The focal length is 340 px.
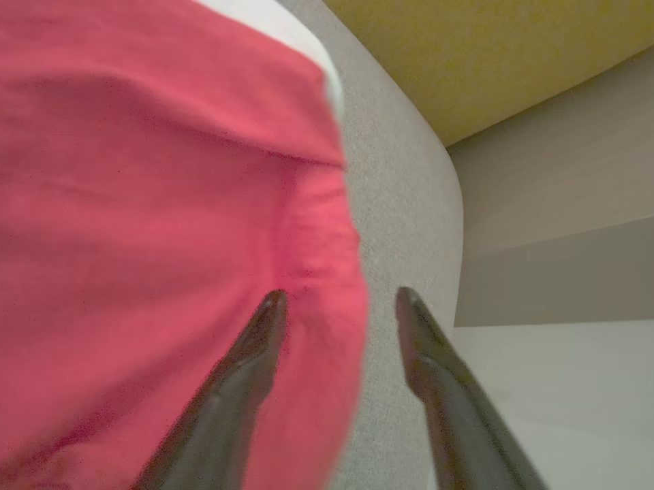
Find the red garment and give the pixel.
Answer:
[103, 203]

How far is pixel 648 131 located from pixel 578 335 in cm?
30.0

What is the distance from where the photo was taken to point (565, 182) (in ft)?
1.170

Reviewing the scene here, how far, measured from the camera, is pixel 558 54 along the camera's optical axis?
1.126ft

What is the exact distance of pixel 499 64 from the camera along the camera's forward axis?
36.6cm

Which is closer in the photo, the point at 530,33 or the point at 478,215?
the point at 530,33

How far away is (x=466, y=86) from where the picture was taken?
0.398 m

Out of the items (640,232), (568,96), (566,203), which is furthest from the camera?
(568,96)

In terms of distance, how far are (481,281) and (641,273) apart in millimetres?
166

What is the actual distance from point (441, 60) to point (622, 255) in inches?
11.01

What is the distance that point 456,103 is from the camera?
1.378ft

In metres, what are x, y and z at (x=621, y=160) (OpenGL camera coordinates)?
(0.290, 0.084, -0.321)

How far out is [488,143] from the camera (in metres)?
0.459

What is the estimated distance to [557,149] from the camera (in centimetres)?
38.0

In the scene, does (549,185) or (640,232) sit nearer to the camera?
(640,232)

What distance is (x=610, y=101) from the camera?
1.167ft

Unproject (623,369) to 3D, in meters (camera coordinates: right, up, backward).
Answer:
(0.390, -0.162, -0.407)

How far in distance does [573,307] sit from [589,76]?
0.936ft
